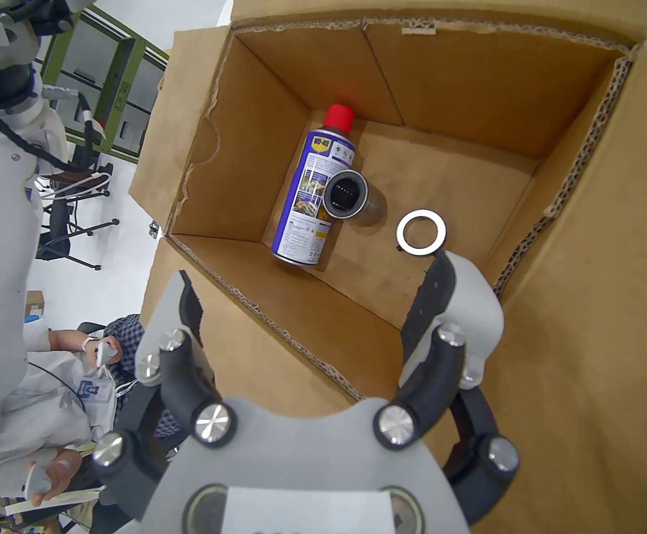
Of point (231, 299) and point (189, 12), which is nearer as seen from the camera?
point (231, 299)

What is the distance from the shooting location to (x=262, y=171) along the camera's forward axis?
335 millimetres

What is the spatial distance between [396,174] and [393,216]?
0.170 ft

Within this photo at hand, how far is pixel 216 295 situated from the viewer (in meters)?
0.218

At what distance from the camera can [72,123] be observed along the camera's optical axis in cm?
119.4

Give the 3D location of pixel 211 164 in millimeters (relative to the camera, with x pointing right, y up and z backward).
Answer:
(-122, 108, -277)

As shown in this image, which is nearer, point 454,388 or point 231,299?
point 454,388

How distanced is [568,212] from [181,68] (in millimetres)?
382

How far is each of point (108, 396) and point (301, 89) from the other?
38.24 inches

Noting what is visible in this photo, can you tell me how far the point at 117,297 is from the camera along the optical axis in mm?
1972

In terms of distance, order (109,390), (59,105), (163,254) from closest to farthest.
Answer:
(163,254)
(109,390)
(59,105)

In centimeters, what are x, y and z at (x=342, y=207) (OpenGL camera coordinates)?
(2.8, 5.4, -26.1)

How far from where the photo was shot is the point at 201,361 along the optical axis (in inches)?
3.16

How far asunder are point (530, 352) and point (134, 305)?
2293 mm

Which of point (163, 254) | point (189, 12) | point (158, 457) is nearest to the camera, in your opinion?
point (158, 457)

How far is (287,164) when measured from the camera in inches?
14.38

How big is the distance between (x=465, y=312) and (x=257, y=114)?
1.020 feet

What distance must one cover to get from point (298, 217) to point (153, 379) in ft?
0.750

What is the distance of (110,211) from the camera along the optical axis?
6.997 feet

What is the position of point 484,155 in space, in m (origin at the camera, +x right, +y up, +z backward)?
(0.176, 0.106, -0.240)

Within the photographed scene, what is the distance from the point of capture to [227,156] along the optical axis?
287 millimetres

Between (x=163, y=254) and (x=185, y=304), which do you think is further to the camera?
(x=163, y=254)

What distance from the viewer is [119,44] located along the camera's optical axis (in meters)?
1.154
